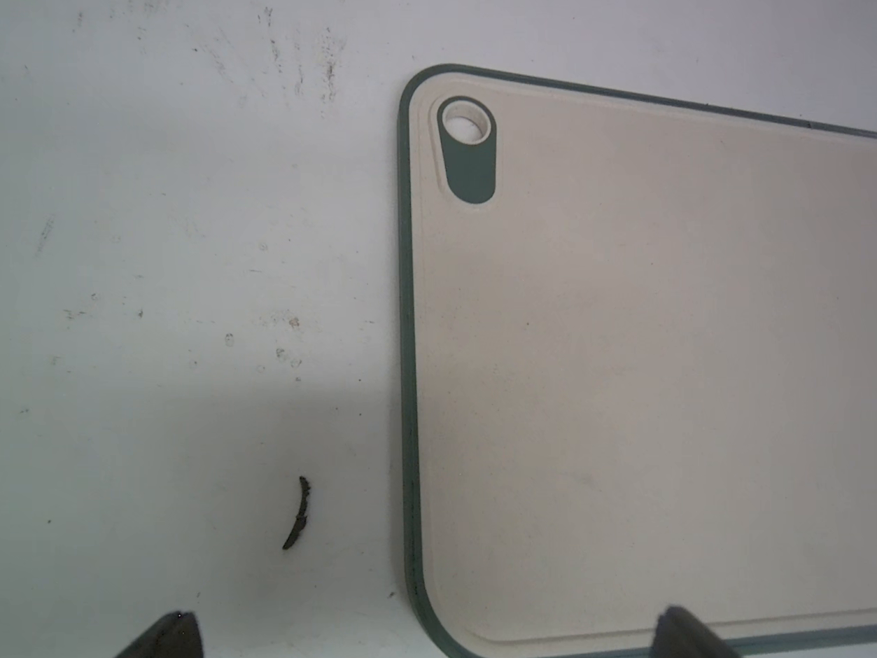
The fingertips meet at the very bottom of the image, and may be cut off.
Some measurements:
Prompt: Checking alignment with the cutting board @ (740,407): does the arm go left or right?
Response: Right.

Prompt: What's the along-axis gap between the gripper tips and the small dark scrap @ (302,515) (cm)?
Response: 7.5 cm.

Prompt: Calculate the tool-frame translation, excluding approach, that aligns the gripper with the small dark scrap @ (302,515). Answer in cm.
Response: Left 4.9 cm / down 4.2 cm.

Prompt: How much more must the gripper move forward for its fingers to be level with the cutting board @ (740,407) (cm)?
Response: 13.6 cm.

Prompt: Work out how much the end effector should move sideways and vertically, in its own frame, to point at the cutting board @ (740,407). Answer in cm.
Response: Right 15.4 cm / down 3.5 cm.

